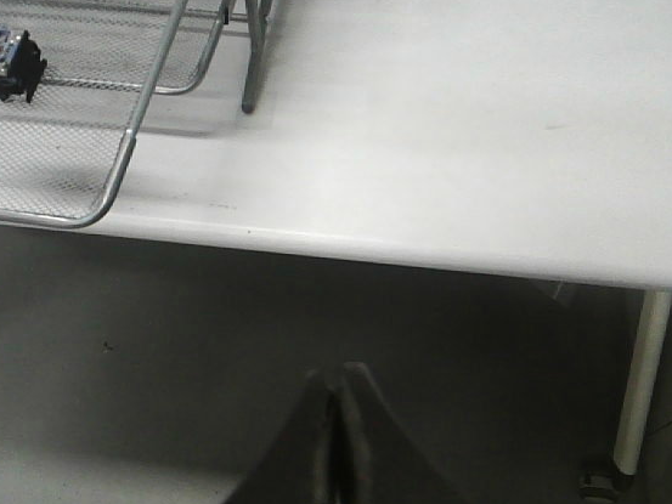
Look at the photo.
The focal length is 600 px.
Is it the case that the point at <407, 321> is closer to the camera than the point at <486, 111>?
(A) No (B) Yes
(A) No
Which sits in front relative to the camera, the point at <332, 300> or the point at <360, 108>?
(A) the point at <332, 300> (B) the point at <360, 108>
(B) the point at <360, 108>
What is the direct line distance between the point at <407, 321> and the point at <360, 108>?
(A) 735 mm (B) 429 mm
(A) 735 mm
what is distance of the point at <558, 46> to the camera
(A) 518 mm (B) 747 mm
(A) 518 mm
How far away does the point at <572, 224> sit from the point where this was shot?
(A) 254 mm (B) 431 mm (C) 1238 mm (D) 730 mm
(B) 431 mm
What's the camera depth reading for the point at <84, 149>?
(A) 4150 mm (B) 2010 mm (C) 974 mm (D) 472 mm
(D) 472 mm
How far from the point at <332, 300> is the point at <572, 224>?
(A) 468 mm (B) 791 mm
(B) 791 mm
